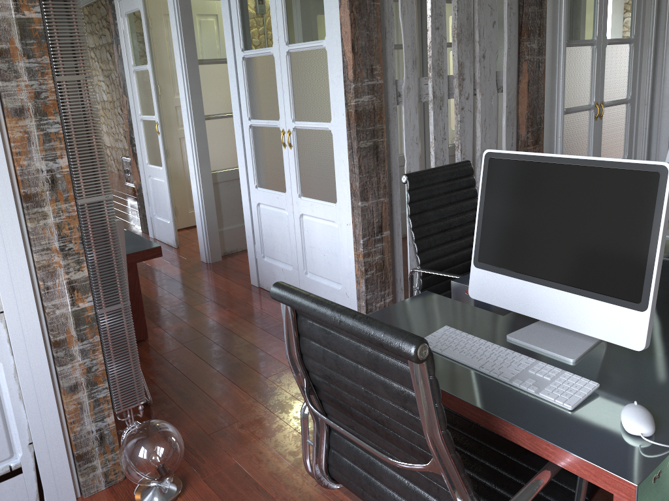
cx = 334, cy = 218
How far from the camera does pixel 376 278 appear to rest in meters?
2.75

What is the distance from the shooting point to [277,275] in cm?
388

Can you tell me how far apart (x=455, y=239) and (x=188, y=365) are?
1565 mm

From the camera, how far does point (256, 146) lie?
3787mm

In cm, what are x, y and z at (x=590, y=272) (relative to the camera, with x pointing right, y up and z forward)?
(60, -13, 136)

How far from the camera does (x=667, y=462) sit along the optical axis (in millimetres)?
1054

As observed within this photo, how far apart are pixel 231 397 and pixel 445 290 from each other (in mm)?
1124

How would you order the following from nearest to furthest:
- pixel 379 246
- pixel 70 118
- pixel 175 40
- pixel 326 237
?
pixel 70 118, pixel 379 246, pixel 326 237, pixel 175 40

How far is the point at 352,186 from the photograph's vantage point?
2.63 meters

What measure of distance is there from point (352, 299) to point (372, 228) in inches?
28.0

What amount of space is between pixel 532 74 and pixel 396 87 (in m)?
1.02

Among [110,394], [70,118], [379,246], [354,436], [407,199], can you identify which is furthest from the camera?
[379,246]

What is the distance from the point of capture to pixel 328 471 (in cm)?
145

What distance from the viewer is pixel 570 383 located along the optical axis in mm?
1276

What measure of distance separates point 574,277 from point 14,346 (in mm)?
1726

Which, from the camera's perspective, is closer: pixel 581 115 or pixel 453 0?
pixel 453 0

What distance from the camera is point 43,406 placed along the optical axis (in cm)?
198

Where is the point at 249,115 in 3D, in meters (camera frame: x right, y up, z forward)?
(-0.55, 0.67, 3.77)

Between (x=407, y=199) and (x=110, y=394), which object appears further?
(x=407, y=199)

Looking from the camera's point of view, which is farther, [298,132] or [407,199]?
[298,132]

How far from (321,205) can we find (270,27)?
1.09 metres

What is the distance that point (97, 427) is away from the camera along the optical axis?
2099mm

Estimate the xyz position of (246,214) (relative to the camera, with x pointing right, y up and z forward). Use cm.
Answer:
(-61, 3, 402)
